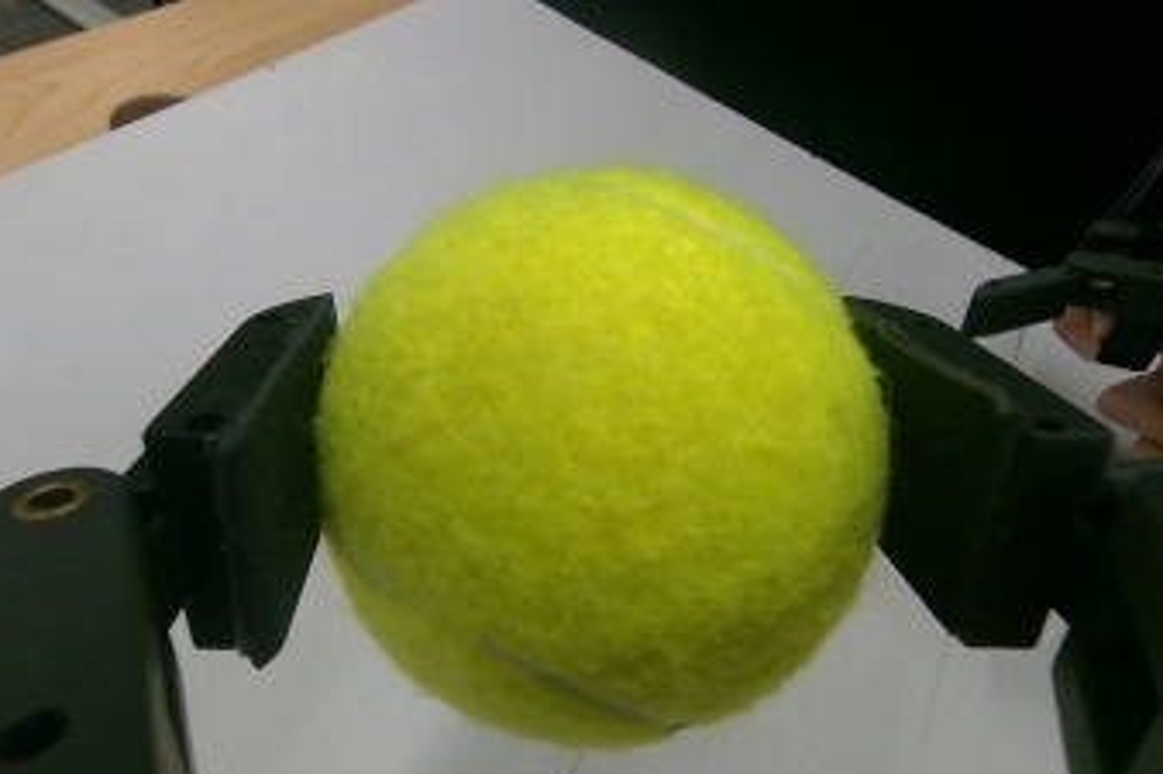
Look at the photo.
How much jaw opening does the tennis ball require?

6.8 centimeters

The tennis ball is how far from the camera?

7.6 centimeters

